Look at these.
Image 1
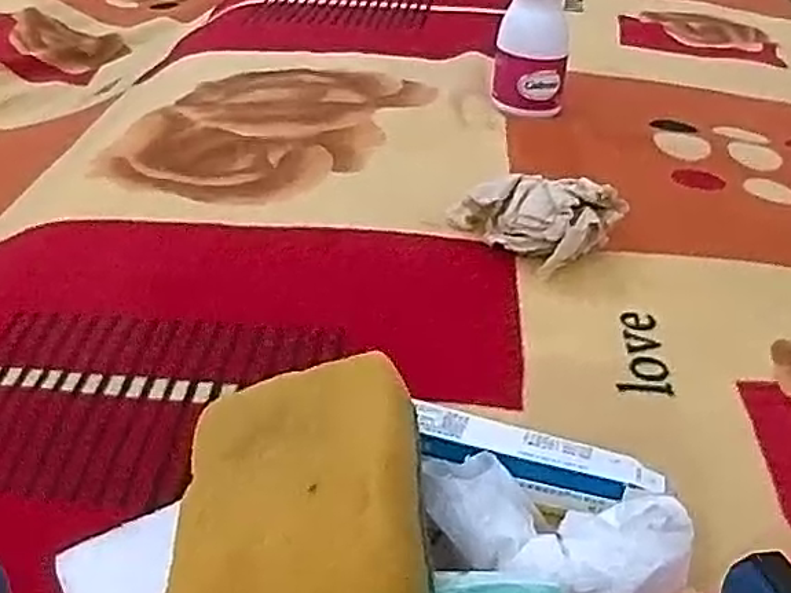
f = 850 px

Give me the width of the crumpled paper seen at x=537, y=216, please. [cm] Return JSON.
{"answer_cm": 4.1}
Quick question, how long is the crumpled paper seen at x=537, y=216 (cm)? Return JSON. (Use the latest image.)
{"answer_cm": 6.8}
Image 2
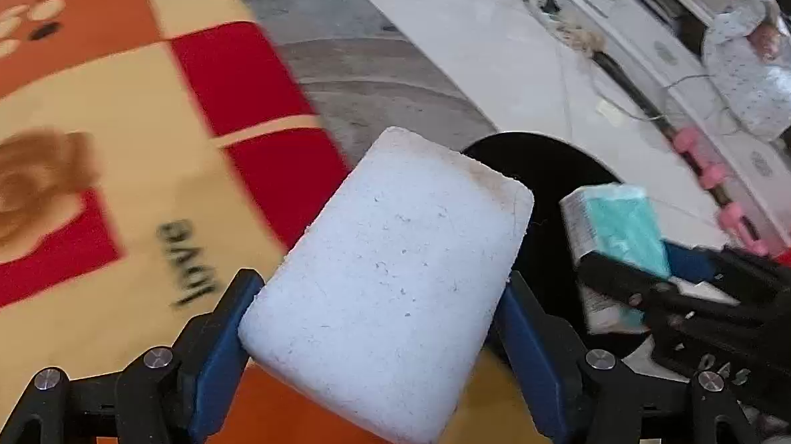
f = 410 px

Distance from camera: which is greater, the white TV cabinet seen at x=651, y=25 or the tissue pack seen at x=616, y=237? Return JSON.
{"answer": "white TV cabinet"}
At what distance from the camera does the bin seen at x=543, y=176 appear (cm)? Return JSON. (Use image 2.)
{"answer_cm": 34.0}
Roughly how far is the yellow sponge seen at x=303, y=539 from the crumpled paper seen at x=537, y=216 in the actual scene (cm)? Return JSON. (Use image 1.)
{"answer_cm": 25.0}
